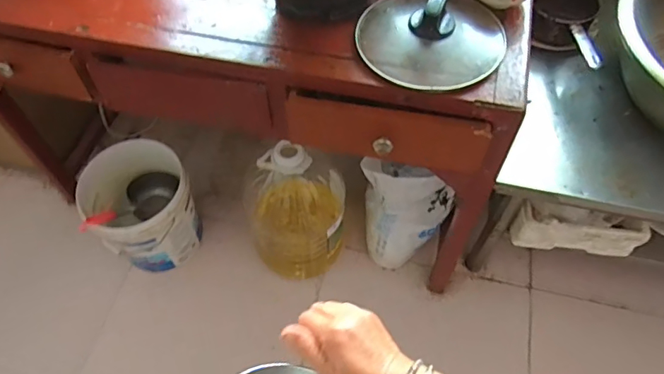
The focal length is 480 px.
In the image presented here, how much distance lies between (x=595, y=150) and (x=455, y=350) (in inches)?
27.15

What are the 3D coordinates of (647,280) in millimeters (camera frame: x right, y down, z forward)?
(893, 263, 1457)

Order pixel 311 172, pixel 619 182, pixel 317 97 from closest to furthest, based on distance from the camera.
pixel 317 97
pixel 311 172
pixel 619 182

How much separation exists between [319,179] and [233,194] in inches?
19.98

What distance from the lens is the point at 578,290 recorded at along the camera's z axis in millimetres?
1492

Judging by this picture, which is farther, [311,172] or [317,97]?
[311,172]

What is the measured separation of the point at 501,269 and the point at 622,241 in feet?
1.09

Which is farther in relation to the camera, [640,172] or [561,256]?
[561,256]

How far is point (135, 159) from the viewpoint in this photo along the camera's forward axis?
130.6 centimetres

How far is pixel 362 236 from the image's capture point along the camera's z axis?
1502 mm

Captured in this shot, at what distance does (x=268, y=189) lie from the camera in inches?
46.90

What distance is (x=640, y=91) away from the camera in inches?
43.55

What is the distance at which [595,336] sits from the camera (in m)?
1.46

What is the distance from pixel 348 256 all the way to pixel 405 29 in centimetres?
83.6

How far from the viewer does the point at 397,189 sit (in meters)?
1.11

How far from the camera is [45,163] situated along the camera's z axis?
55.61 inches

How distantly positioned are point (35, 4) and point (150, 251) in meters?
0.69

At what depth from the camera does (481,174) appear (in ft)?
2.95

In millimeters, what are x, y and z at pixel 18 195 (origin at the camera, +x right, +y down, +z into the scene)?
(-1089, 30, 1595)

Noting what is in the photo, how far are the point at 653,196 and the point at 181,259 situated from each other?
4.297ft

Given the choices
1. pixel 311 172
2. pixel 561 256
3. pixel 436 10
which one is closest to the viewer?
pixel 436 10

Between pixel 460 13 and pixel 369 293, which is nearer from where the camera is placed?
pixel 460 13

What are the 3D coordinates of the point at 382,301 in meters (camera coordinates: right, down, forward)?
(0.152, 0.349, 1.507)
